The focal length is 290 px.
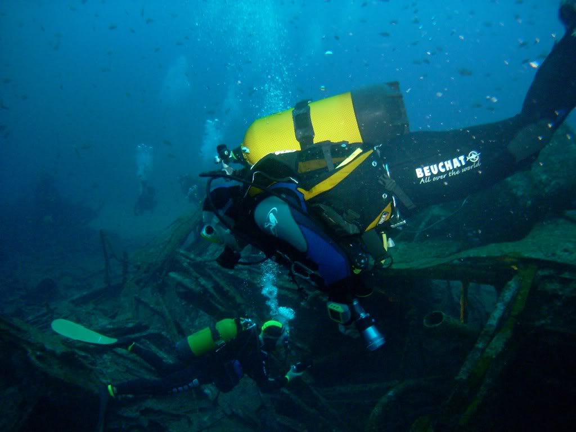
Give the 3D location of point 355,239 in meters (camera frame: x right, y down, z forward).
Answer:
(0.59, 0.20, 2.54)

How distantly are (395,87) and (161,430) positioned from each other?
6391mm

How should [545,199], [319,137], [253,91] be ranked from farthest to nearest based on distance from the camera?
[253,91] → [545,199] → [319,137]

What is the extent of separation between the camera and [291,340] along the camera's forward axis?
529cm

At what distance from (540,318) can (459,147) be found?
6.78ft

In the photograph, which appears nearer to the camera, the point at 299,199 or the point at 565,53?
the point at 299,199

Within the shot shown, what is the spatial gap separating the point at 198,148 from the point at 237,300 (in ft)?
234

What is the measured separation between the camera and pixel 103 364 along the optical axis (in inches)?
218

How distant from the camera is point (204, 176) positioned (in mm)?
3086

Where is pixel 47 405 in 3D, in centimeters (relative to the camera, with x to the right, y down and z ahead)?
(-333, 262, 405)

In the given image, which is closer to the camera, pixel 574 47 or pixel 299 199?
pixel 299 199

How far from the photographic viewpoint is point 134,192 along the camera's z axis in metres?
51.6

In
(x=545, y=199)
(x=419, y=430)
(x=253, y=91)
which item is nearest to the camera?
(x=419, y=430)

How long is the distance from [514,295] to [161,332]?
6187 mm

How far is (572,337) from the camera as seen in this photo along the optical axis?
2.39 m

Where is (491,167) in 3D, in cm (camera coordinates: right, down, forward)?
(261, -62, 374)

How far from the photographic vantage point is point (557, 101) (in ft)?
13.0

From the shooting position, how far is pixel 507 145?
381cm

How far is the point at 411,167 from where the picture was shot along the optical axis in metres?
3.54

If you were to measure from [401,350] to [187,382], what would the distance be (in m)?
3.65

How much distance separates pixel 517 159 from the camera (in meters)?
3.80

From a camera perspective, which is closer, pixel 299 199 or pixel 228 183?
pixel 299 199

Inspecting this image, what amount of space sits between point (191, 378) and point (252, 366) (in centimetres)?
117
